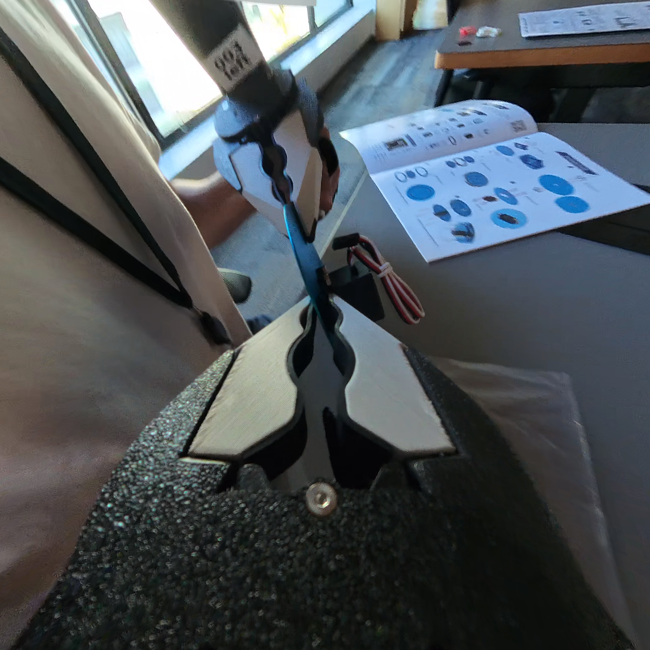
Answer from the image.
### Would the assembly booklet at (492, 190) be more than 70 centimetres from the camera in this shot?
No.

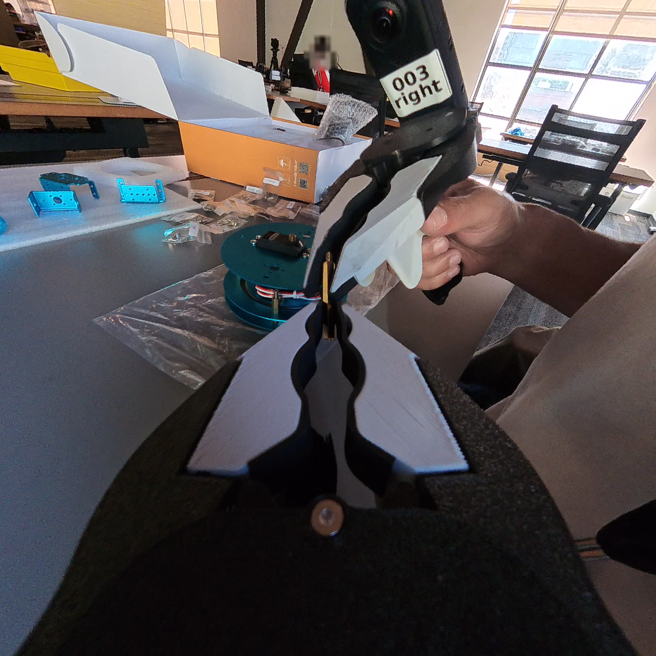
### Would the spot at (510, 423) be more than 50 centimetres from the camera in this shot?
No.

